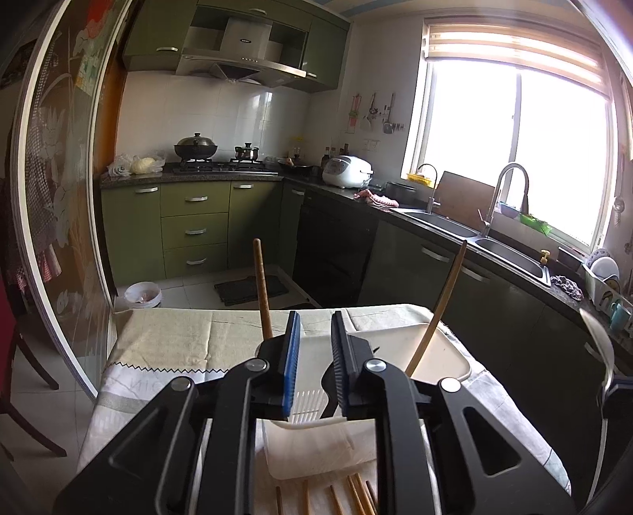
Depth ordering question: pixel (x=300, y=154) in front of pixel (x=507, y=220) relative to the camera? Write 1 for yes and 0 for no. 0
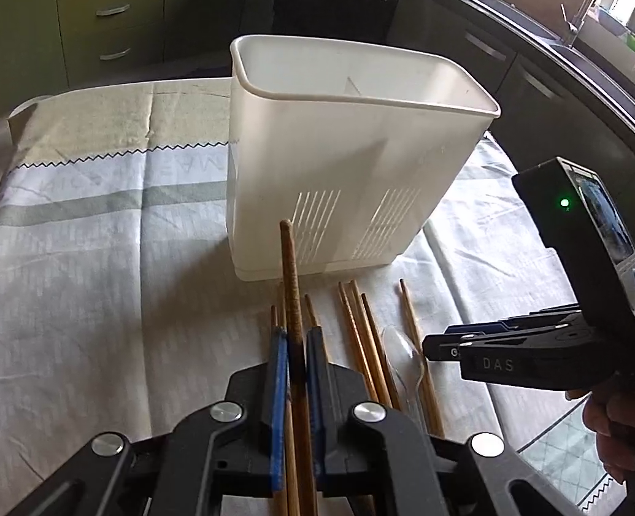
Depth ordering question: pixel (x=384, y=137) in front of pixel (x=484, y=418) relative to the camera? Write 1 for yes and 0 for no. 1
